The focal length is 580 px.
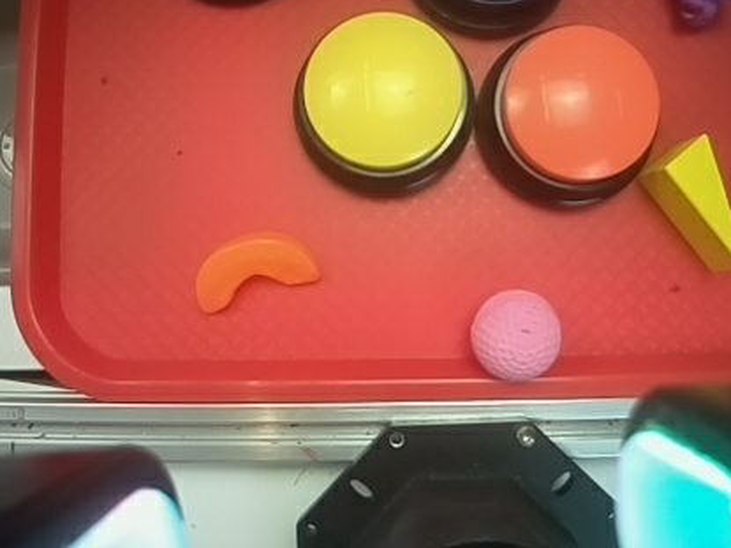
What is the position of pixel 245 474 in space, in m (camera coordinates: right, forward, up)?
(-0.058, 0.281, -0.096)

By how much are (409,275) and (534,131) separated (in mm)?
90

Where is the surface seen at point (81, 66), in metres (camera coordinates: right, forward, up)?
(-0.146, 0.300, 0.106)

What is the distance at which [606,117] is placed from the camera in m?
0.253

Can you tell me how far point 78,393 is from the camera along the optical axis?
293 millimetres

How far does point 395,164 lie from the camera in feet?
0.846

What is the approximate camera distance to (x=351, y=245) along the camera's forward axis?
0.944 feet

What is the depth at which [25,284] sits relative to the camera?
28.2cm

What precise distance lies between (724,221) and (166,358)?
0.277 m

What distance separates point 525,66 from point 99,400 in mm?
258

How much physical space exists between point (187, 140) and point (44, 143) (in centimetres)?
6.9

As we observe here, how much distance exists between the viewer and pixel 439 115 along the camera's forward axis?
0.840 feet

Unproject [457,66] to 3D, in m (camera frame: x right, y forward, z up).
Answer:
(0.041, 0.259, 0.094)

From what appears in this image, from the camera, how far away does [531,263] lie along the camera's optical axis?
0.932 feet

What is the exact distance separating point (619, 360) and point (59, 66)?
31.9 centimetres

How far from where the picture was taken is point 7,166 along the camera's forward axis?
30.4 centimetres

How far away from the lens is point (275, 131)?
29.3cm

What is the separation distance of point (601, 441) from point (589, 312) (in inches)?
2.47
